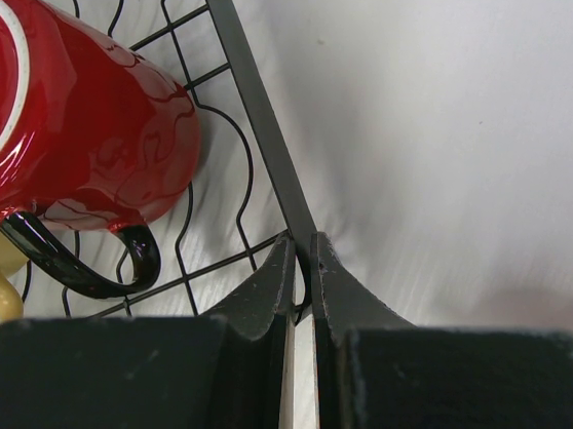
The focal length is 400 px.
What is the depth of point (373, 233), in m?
0.197
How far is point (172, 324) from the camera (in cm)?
3.5
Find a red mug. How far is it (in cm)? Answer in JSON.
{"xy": [93, 131], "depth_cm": 13.6}
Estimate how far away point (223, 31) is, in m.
0.156
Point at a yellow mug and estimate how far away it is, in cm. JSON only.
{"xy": [6, 260], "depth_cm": 20.4}
